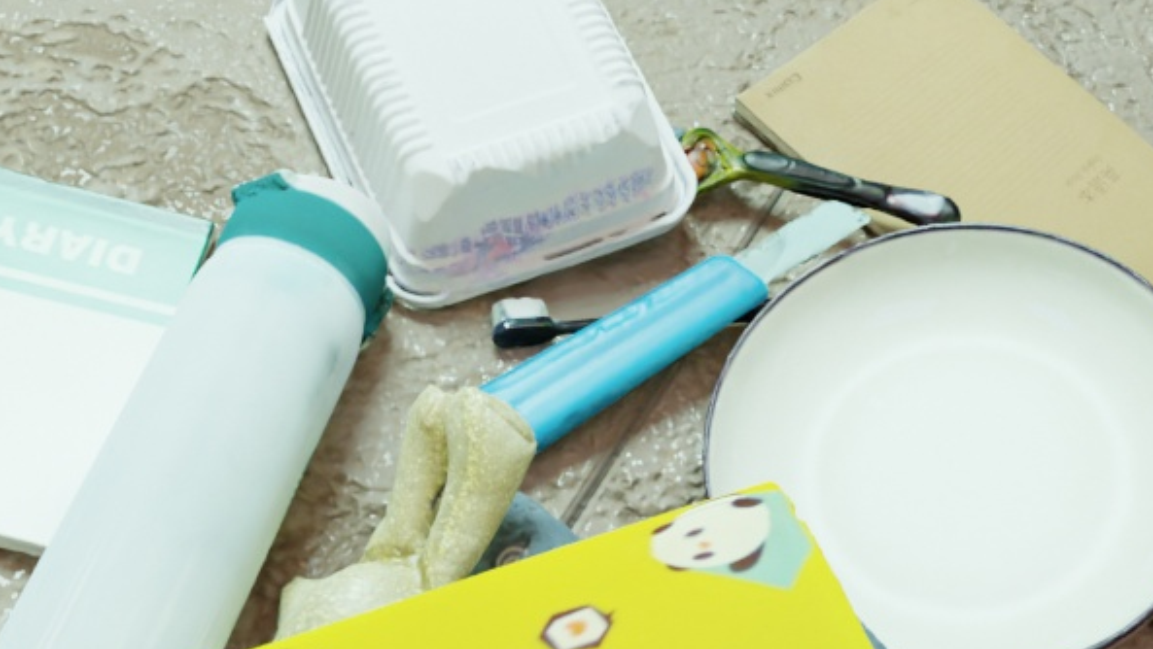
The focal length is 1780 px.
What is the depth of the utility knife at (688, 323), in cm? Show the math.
Opposite edges: (517, 414), (863, 212)
True span across the view ≈ 15.5 cm
Span in pixels = √((863 − 517)² + (414 − 212)²) = 401 px
Depth = focal length × true span ÷ span in pixels = 1780 × 15.5 ÷ 401 = 68.8 cm
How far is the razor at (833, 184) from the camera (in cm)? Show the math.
Opposite edges: (679, 141), (961, 219)
True span across the view ≈ 12.3 cm
Span in pixels = √((961 − 679)² + (219 − 141)²) = 293 px
Depth = focal length × true span ÷ span in pixels = 1780 × 12.3 ÷ 293 = 74.7 cm
